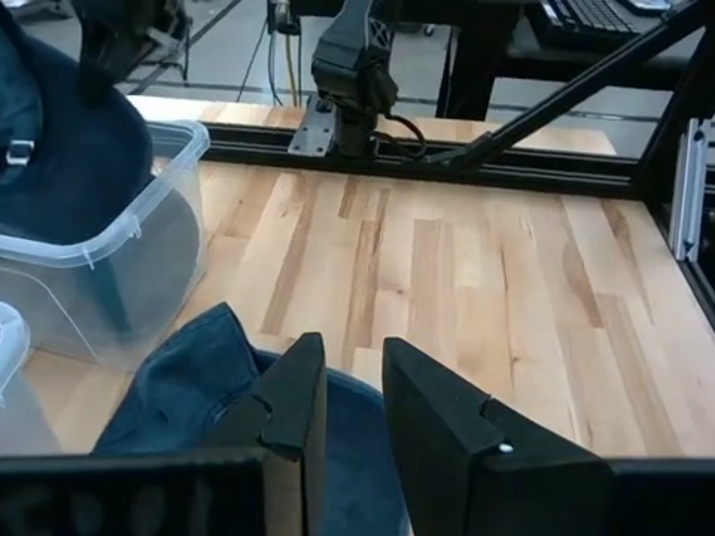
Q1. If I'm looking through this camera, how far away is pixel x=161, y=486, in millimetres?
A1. Somewhere near 35 mm.

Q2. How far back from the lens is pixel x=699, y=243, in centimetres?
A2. Maybe 54.0 cm.

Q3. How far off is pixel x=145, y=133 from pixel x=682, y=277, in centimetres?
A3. Around 52.9 cm.

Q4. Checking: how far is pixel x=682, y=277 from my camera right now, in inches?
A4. Somewhere near 20.2 in.

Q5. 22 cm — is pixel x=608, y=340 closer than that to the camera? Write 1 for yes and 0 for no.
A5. 0

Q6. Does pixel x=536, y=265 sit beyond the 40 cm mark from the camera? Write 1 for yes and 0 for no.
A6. 1

